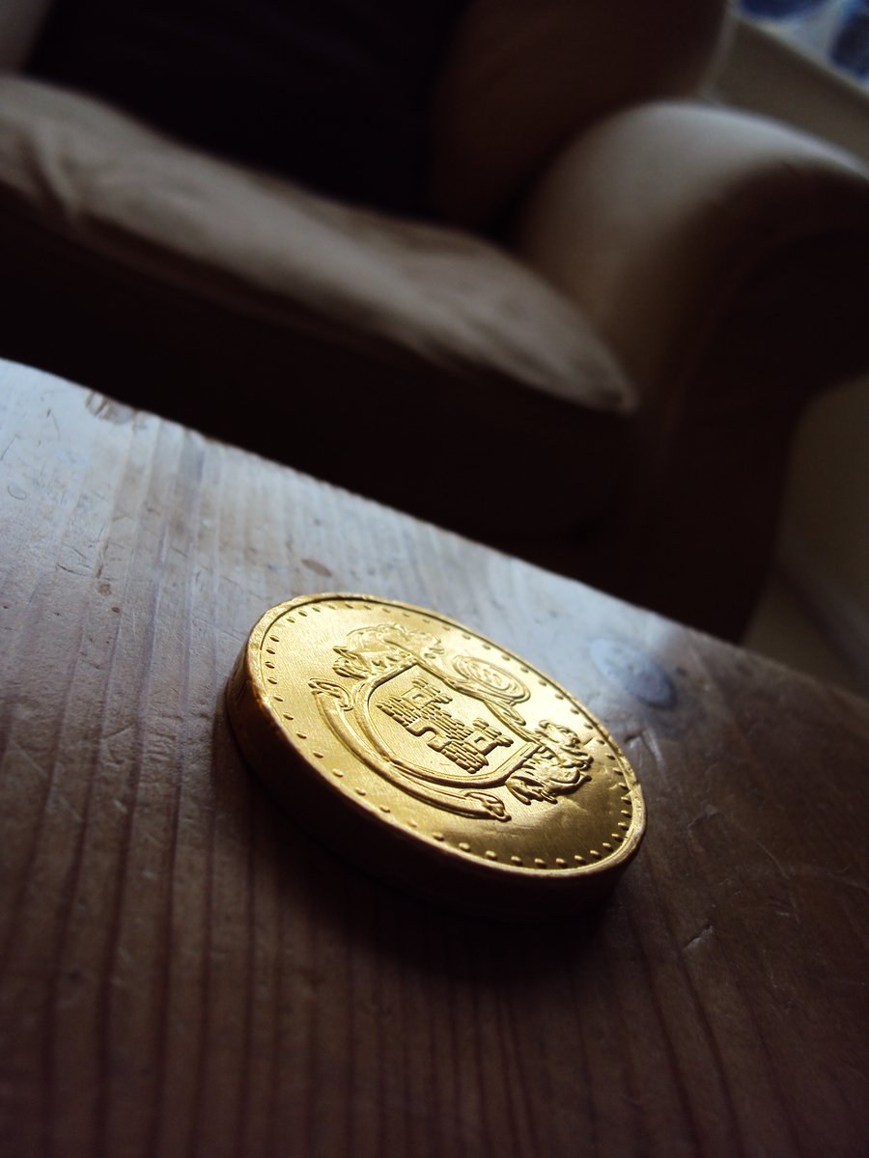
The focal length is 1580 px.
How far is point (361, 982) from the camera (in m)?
0.112
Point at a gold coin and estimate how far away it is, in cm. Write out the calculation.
Location: (433, 754)
Edge pixels: (244, 649), (627, 862)
Apparent size = √((627 - 244)² + (862 - 649)²) = 438 px
Actual size ≈ 3.6 cm
Distance = focal length × actual size / apparent size = 1580 × 3.6 / 438 = 13.0 cm
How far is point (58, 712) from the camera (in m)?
0.122
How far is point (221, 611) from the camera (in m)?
0.143
